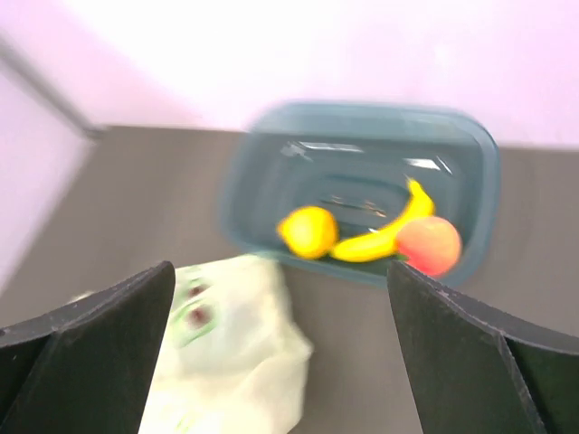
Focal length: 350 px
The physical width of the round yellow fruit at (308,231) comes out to 0.077 metres.
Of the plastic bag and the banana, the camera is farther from the banana.
